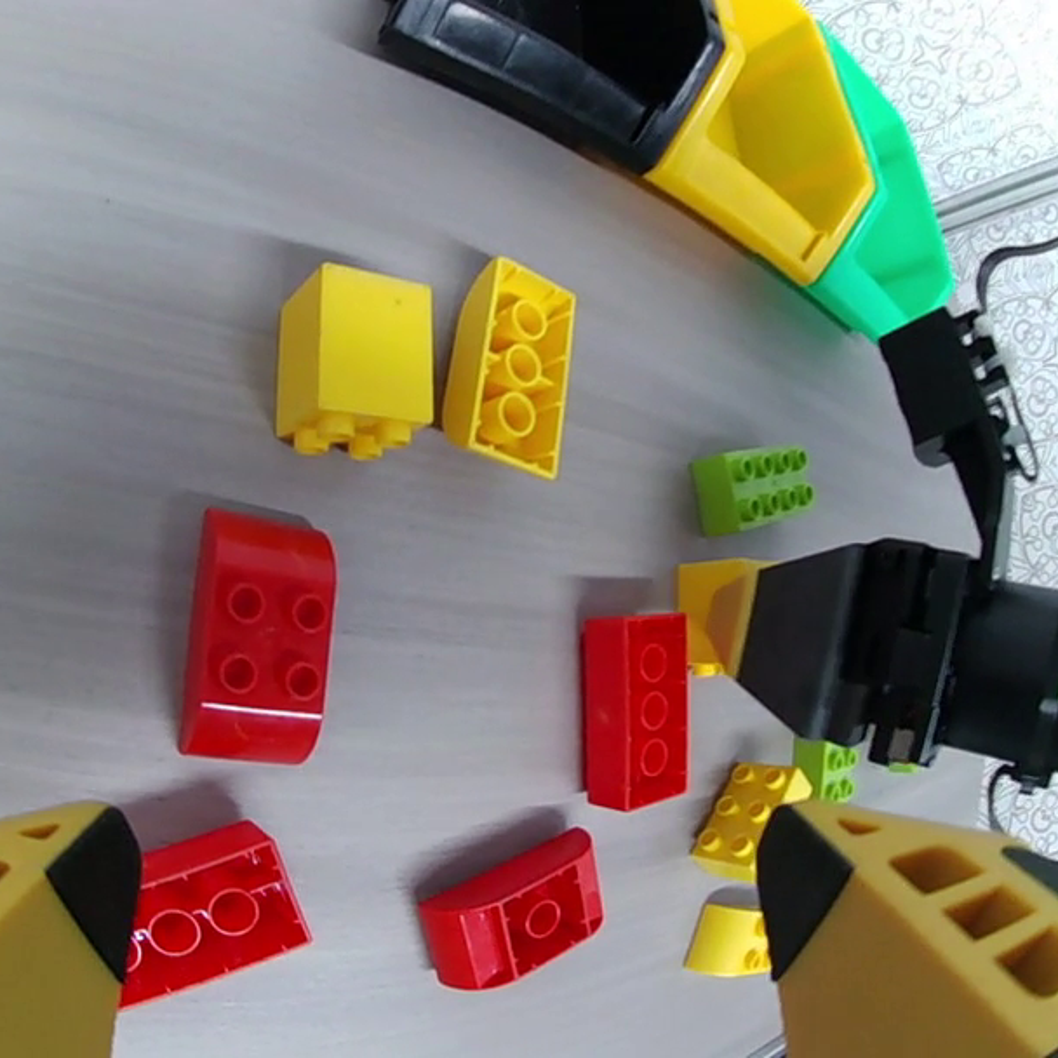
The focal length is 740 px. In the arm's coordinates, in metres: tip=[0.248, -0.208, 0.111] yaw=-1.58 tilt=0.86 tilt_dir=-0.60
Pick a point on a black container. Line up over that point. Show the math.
Black container: pixel (554, 46)
Where the gripper would land: (214, 771)
Error right in the picture: about 0.080 m
Error up in the picture: about 0.235 m
Picture right, in the arm's axes = (cos(yaw), sin(yaw)) = (cos(-1.58), sin(-1.58)) = (-0.009, -1.000)
Picture up, in the arm's axes = (-sin(yaw), cos(yaw)) = (1.000, -0.009)
Move = error right * picture right + error up * picture up = 0.080 * (-0.009, -1.000) + 0.235 * (1.000, -0.009) = (0.234, -0.082) m
New position = tip + move = (0.248, -0.208) + (0.234, -0.082) = (0.482, -0.290) m
Distance to move = sqrt(0.234^2 + (-0.082)^2) = 0.248 m
Lined up before the move (within 0.02 m)? 0.248 >= 0.02, so no
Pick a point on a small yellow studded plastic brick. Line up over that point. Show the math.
Small yellow studded plastic brick: pixel (728, 843)
Where the gripper would land: (214, 771)
Error right in the picture: about 0.197 m
Error up in the picture: about -0.048 m
Picture right, in the arm's axes = (cos(yaw), sin(yaw)) = (cos(-1.58), sin(-1.58)) = (-0.009, -1.000)
Picture up, in the arm's axes = (-sin(yaw), cos(yaw)) = (1.000, -0.009)
Move = error right * picture right + error up * picture up = 0.197 * (-0.009, -1.000) + (-0.048) * (1.000, -0.009) = (-0.050, -0.197) m
New position = tip + move = (0.248, -0.208) + (-0.050, -0.197) = (0.198, -0.405) m
Distance to move = sqrt((-0.050)^2 + (-0.197)^2) = 0.203 m
Lined up before the move (within 0.02 m)? 0.203 >= 0.02, so no
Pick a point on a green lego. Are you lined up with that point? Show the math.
Green lego: pixel (752, 486)
Where the gripper would land: (214, 771)
Error right in the picture: about 0.206 m
Error up in the picture: about 0.098 m
Picture right, in the arm's axes = (cos(yaw), sin(yaw)) = (cos(-1.58), sin(-1.58)) = (-0.009, -1.000)
Picture up, in the arm's axes = (-sin(yaw), cos(yaw)) = (1.000, -0.009)
Move = error right * picture right + error up * picture up = 0.206 * (-0.009, -1.000) + 0.098 * (1.000, -0.009) = (0.096, -0.207) m
New position = tip + move = (0.248, -0.208) + (0.096, -0.207) = (0.344, -0.415) m
Distance to move = sqrt(0.096^2 + (-0.207)^2) = 0.228 m
Lined up (within 0.02 m)? 0.228 >= 0.02, so no
